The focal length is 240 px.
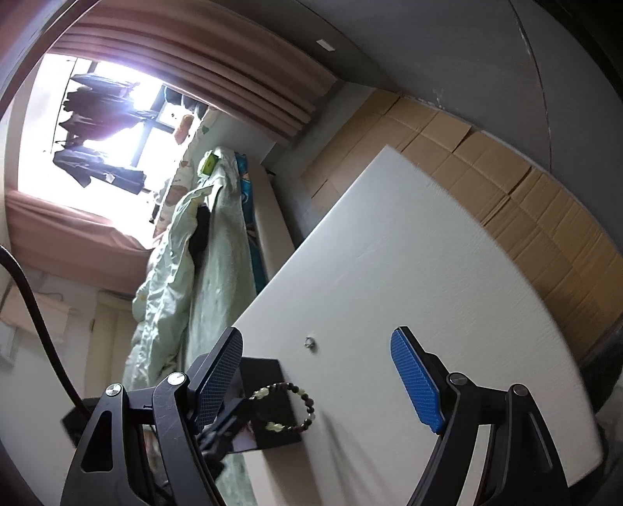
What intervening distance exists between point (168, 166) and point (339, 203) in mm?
2301

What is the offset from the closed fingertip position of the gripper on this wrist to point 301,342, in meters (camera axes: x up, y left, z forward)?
(-0.049, 0.017, 0.139)

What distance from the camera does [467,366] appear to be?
0.423 feet

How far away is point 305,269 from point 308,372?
123 mm

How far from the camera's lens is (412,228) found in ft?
0.63

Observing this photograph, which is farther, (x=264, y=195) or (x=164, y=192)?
(x=164, y=192)

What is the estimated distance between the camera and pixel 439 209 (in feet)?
0.57

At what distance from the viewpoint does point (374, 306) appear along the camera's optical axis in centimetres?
20.6

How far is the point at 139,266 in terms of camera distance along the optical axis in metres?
1.68

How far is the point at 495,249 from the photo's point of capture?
131 millimetres

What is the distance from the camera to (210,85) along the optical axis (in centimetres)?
95.9

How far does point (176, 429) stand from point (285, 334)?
24.9cm

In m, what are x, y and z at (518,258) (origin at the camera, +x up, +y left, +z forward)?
(0.024, -0.477, 0.415)

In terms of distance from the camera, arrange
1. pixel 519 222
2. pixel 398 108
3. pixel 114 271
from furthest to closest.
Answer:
pixel 114 271
pixel 398 108
pixel 519 222

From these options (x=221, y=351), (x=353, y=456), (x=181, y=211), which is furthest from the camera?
(x=181, y=211)

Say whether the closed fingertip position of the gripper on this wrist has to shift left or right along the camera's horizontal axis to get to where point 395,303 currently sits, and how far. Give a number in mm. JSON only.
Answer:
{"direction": "right", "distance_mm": 65}

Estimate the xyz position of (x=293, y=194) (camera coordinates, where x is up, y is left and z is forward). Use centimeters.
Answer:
(41.0, 11.8, 128.1)

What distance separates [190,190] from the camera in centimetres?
152.3

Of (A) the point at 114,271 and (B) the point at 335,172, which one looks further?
(A) the point at 114,271

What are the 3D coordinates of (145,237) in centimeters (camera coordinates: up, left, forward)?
(25.9, 143.6, 164.9)

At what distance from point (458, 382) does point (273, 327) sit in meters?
0.28

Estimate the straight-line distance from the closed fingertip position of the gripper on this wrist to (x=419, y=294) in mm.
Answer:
94

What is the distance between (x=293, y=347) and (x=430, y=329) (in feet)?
0.55

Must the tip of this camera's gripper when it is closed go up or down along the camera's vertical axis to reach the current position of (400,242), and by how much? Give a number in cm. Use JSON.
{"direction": "up", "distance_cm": 5.9}

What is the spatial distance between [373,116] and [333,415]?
3.777ft

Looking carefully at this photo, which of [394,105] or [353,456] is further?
[394,105]

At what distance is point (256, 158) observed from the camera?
153.2 cm
